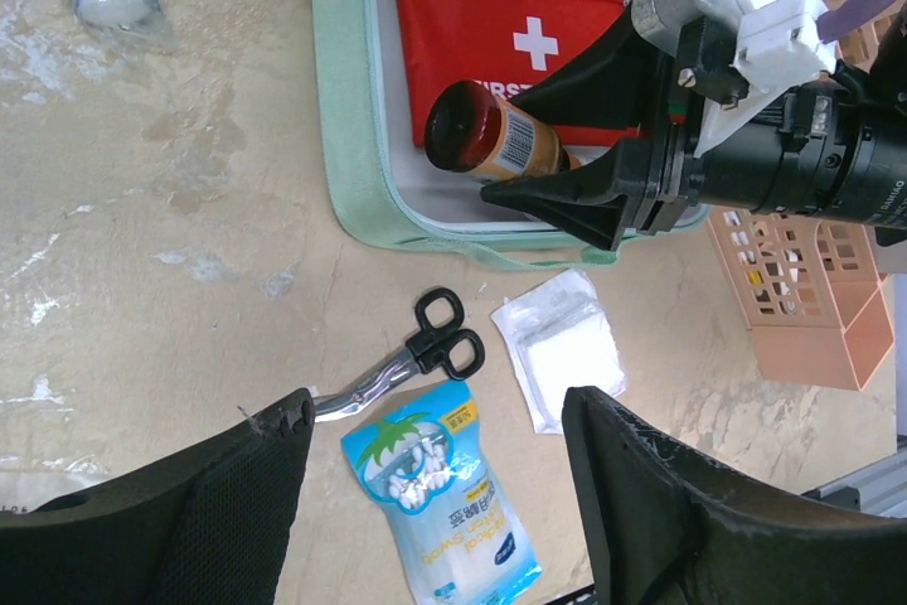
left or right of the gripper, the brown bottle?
Right.
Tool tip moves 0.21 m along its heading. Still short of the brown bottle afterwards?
No.
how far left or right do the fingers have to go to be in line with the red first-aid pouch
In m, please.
Right by 0.021 m.
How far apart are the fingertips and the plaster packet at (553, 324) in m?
0.262 m.
